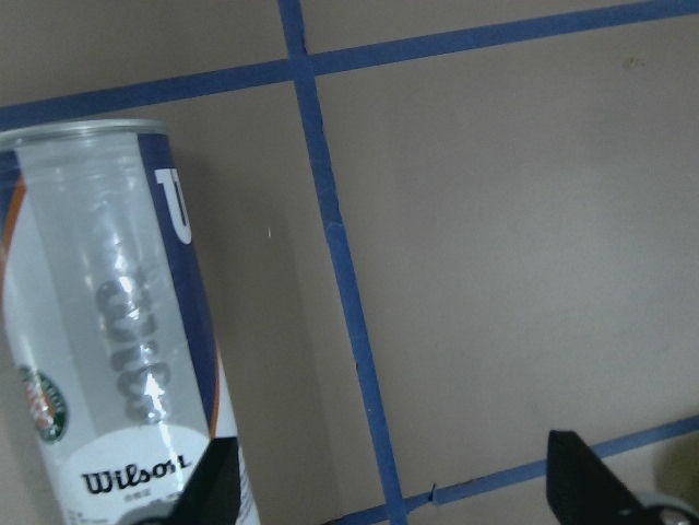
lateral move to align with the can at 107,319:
Left: 9.6 cm.
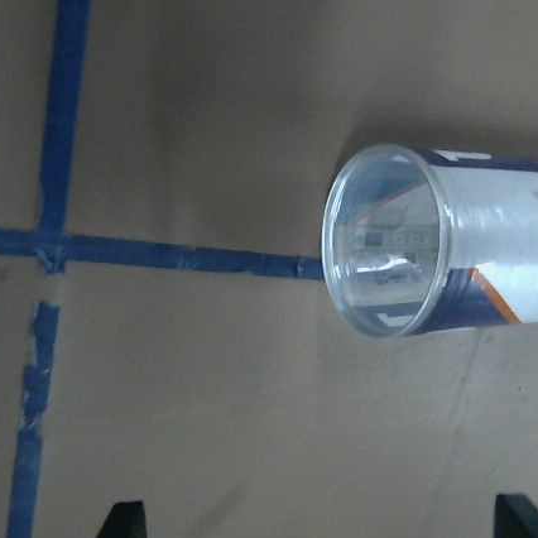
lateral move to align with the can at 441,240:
Right: 4.6 cm.
